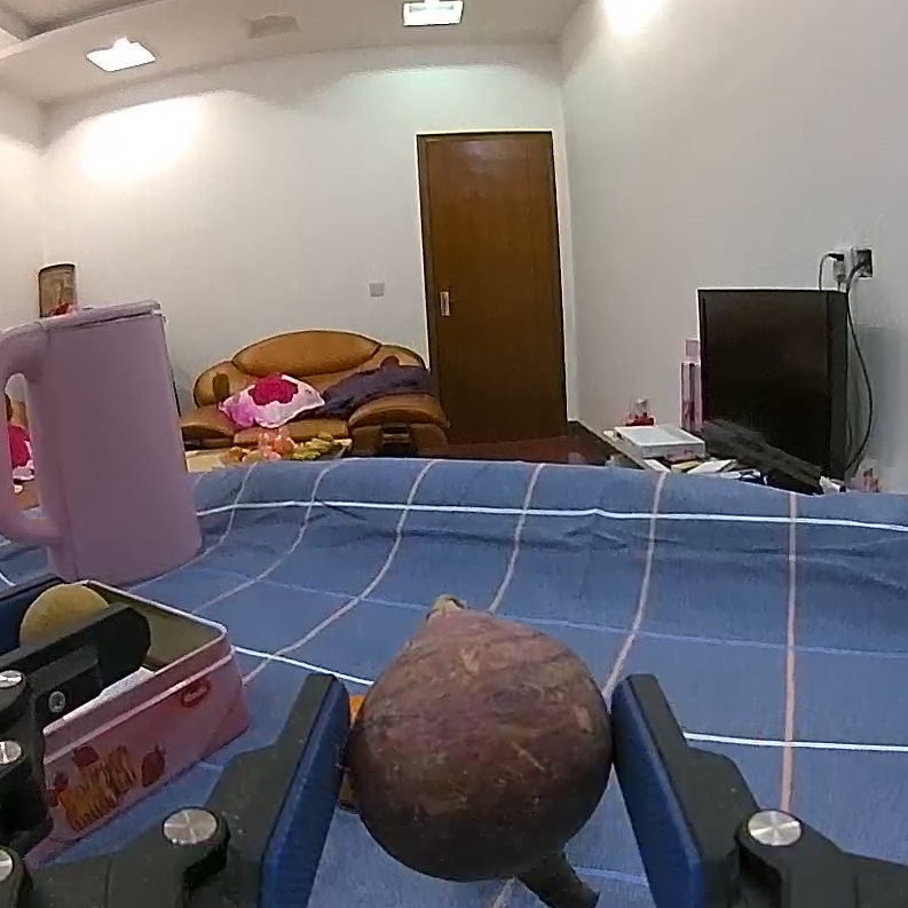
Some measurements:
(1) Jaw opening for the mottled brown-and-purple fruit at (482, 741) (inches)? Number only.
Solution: 1.6
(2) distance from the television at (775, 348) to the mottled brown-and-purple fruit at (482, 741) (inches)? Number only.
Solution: 73.0
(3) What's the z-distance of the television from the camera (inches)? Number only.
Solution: 67.4
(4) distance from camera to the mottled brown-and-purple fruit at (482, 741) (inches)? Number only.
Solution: 3.9
